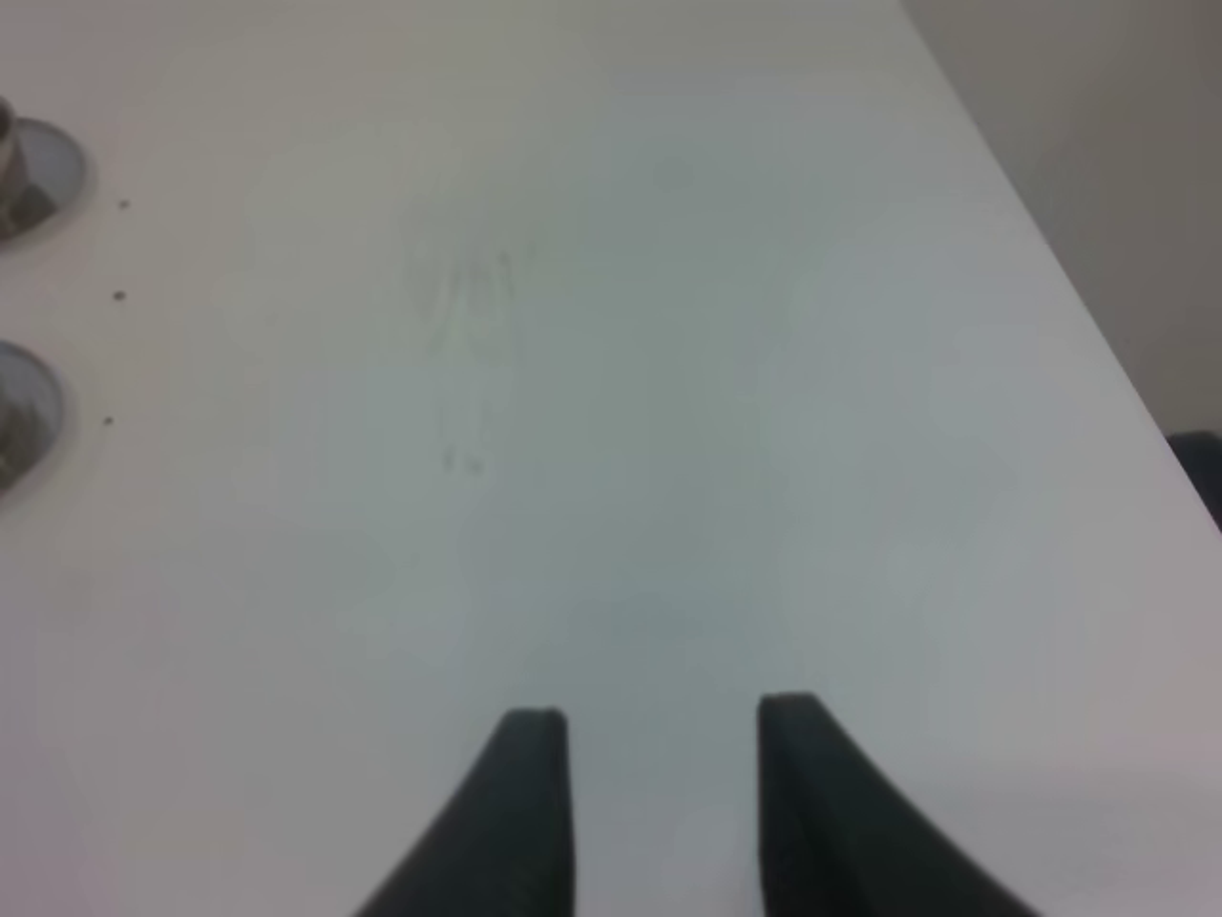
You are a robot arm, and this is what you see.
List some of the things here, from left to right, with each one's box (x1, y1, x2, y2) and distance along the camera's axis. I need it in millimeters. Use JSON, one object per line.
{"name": "round metal object", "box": [0, 342, 65, 493], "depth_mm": 473}
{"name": "round metal object", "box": [0, 99, 88, 246], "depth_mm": 563}

